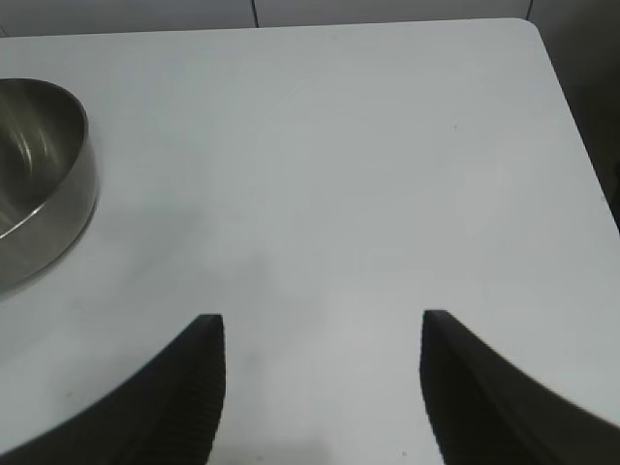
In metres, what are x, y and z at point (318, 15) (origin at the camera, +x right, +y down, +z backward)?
(0.006, -0.258, -0.623)

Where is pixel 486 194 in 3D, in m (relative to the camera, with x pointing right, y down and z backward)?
(0.147, -0.023, -0.423)

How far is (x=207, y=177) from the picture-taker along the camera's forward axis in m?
0.444

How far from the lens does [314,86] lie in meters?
0.533

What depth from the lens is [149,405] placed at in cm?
7.9

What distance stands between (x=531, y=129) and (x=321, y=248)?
0.245 metres

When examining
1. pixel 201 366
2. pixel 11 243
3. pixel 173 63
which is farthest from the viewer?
pixel 173 63

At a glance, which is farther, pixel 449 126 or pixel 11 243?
pixel 449 126

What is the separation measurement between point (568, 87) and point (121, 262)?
0.604 meters

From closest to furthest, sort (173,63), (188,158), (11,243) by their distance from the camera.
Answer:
(11,243), (188,158), (173,63)

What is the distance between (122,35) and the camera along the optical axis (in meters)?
0.611

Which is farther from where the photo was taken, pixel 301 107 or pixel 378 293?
pixel 301 107

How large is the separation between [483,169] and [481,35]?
0.232 meters

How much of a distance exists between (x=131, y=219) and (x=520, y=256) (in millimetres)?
312

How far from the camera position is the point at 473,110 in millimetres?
496

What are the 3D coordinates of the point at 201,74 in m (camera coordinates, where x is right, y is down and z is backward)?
(-0.124, -0.164, -0.553)

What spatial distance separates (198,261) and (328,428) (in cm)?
16.0

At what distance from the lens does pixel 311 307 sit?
355 mm

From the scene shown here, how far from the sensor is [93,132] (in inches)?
19.24

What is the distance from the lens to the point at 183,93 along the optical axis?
20.81 inches

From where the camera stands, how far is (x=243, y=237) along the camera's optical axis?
15.67 inches

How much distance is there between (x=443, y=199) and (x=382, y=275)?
3.81 inches

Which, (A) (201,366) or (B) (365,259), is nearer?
(A) (201,366)
